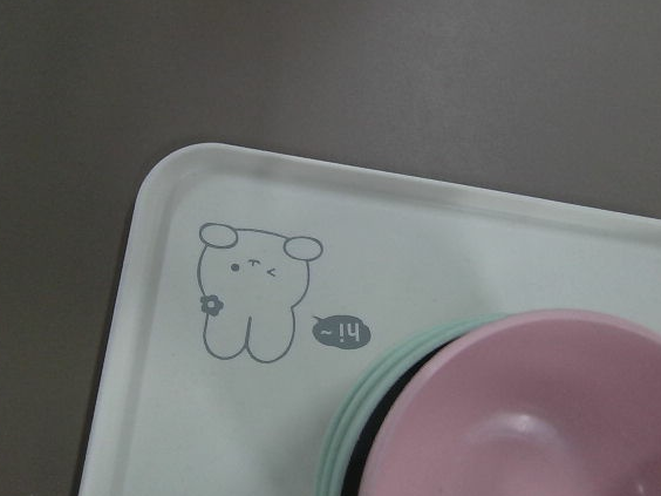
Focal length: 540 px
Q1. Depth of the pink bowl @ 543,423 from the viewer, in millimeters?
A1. 217

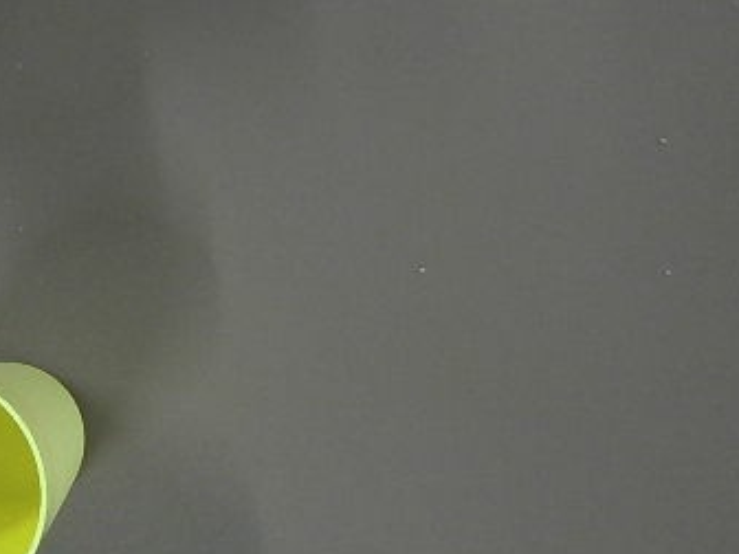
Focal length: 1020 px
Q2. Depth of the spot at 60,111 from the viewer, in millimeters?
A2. 372

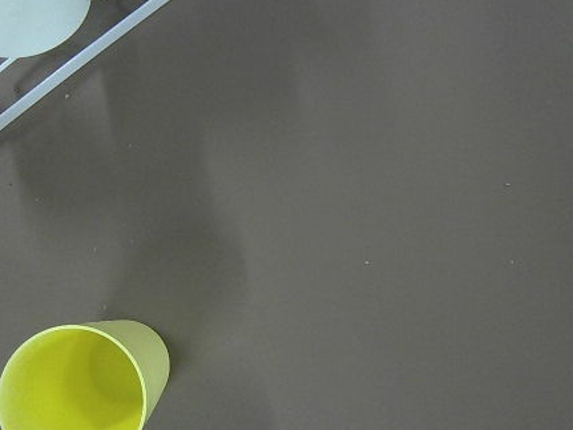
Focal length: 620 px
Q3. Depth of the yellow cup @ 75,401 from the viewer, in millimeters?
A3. 369

